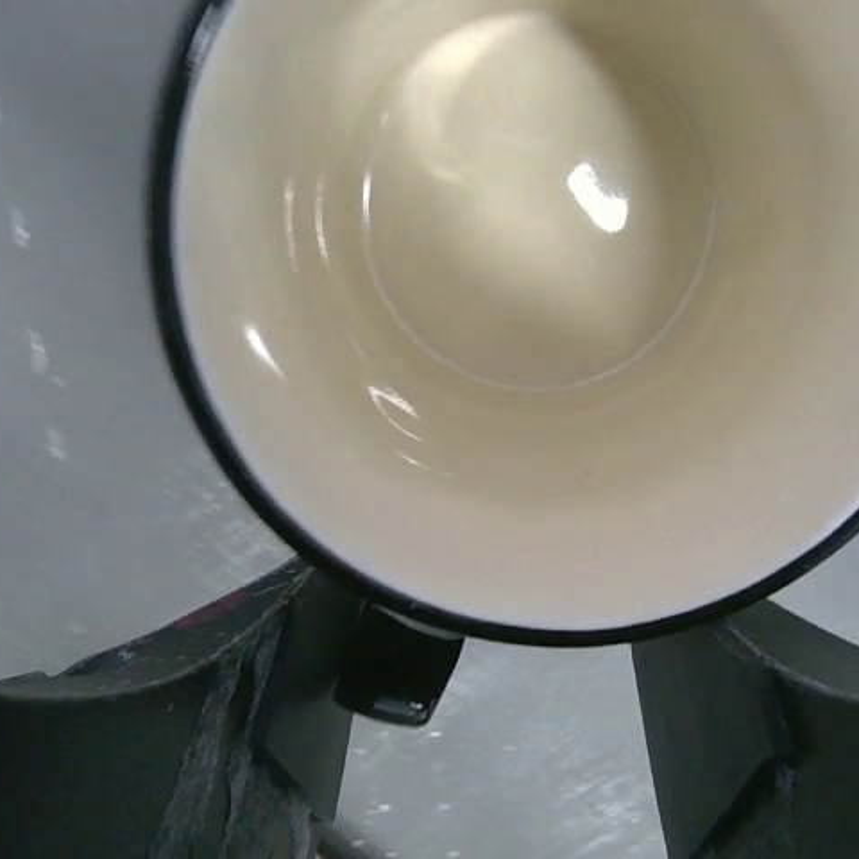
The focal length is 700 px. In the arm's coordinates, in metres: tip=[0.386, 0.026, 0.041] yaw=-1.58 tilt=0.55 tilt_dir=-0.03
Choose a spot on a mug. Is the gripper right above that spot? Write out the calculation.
Mug: at (575, 312)
Where the gripper would land: (499, 483)
Error right in the image ≈ 0.017 m
Error up in the image ≈ 0.044 m
Image right, in the arm's axes = (cos(yaw), sin(yaw)) = (cos(-1.58), sin(-1.58)) = (-0.009, -1.000)
Image up, in the arm's axes = (-sin(yaw), cos(yaw)) = (1.000, -0.009)
Move = error right × image right + error up × image up = 0.017 × (-0.009, -1.000) + 0.044 × (1.000, -0.009) = (0.044, -0.017) m
Goal = tip + move = (0.386, 0.026) + (0.044, -0.017) = (0.430, 0.009) m
Distance to move = √(0.044² + (-0.017)²) = 0.047 m
Lined up (within 0.02 m)? 0.047 ≥ 0.02, so no
